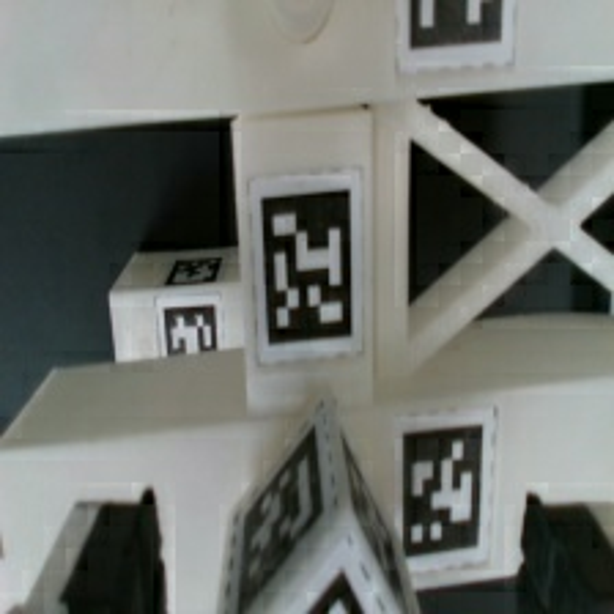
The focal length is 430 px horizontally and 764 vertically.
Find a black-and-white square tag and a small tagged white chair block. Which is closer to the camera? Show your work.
Black-and-white square tag: at (308, 228), depth ≈ 10.0 cm
Small tagged white chair block: at (163, 302), depth ≈ 17.1 cm
Comparison: 10.0 < 17.1
Closer: black-and-white square tag
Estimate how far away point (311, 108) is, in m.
0.096
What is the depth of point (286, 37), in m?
0.093
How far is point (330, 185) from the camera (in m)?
0.099
